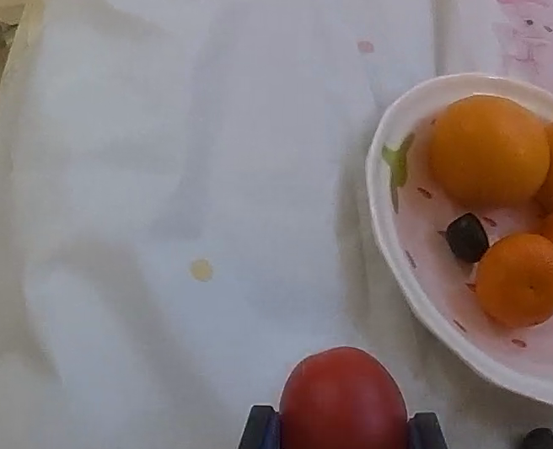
Roughly how far is the red tomato located at (341, 426) from the dark grape located at (465, 237) in the actual scene?
Answer:
approximately 15.8 centimetres
In this picture, how far from the camera is the red tomato located at (341, 426)?
Answer:
approximately 10.7 centimetres
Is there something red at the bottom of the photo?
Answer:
Yes, a round red object is at the bottom.
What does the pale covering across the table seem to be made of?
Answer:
Fabric
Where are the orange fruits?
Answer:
In the white-rimmed bowl
I need the actual distance from the white printed cloth located at (210, 106) to the spot at pixel (175, 10), not the on-screen one.
Answer:
approximately 6.5 centimetres
